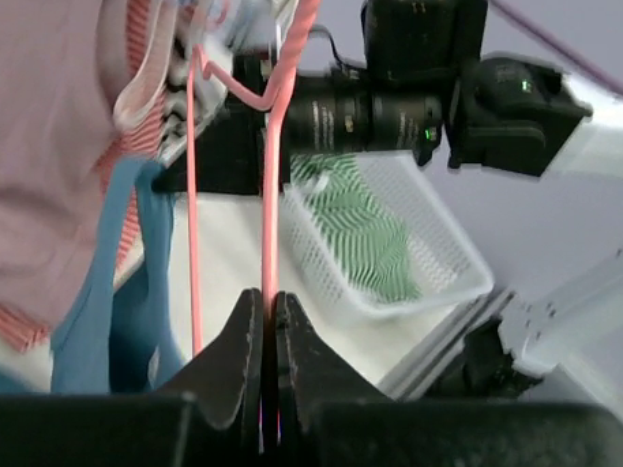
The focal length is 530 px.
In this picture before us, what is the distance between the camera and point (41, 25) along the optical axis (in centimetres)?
44.4

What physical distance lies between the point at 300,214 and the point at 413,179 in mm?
261

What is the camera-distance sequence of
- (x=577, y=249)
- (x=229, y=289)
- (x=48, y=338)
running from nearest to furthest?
(x=48, y=338) < (x=229, y=289) < (x=577, y=249)

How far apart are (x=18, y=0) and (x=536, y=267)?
827 millimetres

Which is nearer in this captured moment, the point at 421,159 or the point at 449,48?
the point at 449,48

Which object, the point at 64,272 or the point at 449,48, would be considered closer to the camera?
the point at 449,48

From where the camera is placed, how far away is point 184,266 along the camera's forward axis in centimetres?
65.9

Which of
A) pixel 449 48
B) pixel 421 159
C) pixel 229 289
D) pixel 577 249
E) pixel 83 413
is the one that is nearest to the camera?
pixel 83 413

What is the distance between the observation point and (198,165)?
375mm

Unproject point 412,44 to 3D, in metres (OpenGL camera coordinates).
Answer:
(0.061, 0.114, -0.324)

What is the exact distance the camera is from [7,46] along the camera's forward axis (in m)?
0.47

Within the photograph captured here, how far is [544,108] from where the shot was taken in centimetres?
33.9

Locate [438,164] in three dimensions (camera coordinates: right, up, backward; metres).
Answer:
(0.222, 0.123, -0.950)

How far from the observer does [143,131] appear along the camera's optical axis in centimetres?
51.0

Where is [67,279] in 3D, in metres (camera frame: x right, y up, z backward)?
(-0.255, -0.048, -0.540)

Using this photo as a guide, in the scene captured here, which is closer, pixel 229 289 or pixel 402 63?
pixel 402 63

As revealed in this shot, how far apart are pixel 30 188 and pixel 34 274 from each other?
94 mm

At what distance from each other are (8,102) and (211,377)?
527 millimetres

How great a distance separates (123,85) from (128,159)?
5.86 inches

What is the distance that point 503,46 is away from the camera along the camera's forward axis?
821 mm

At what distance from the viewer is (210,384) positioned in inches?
3.23

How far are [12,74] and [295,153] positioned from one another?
309mm

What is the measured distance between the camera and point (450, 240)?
2.656 feet
